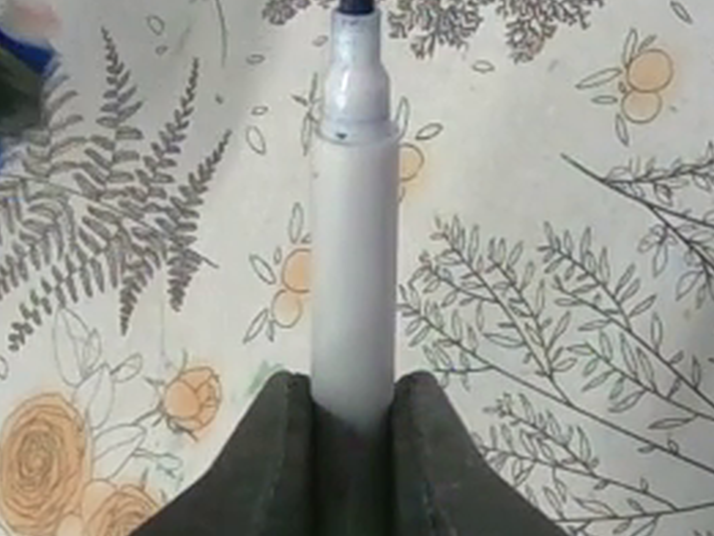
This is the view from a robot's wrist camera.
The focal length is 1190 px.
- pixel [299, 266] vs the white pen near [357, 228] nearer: white pen near [357, 228]
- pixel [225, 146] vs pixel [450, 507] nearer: pixel [450, 507]
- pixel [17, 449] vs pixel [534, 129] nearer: pixel [534, 129]
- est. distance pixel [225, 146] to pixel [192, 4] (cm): 4.9
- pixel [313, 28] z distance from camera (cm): 30.6
